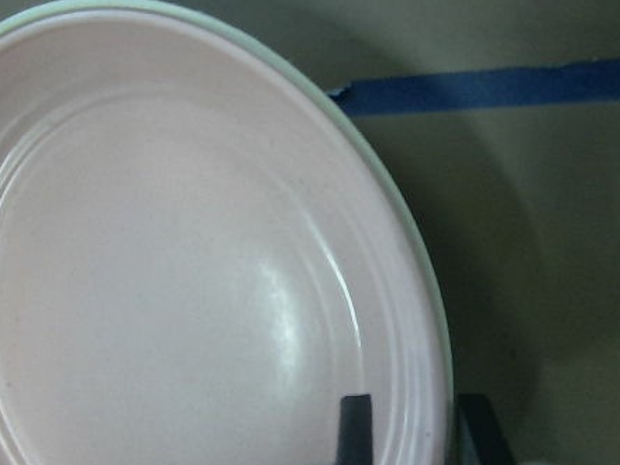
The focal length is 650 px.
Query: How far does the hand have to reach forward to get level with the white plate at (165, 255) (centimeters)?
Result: Something like 4.9 centimeters.
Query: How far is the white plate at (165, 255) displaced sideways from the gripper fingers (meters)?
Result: Close to 0.074 meters left.
